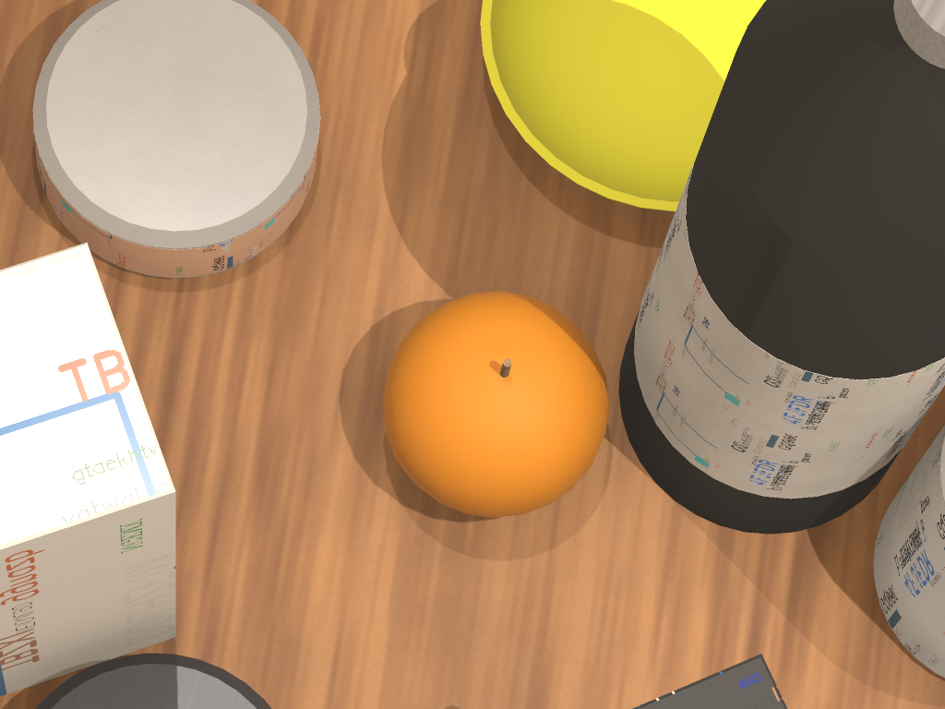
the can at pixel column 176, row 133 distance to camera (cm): 109
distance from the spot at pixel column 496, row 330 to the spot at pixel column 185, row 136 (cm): 11
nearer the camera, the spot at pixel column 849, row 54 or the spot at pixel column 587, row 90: spot at pixel column 849, row 54
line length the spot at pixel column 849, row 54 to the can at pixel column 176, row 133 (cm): 29
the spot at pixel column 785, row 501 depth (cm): 107
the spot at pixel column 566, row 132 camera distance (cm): 113
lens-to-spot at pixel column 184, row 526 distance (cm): 109
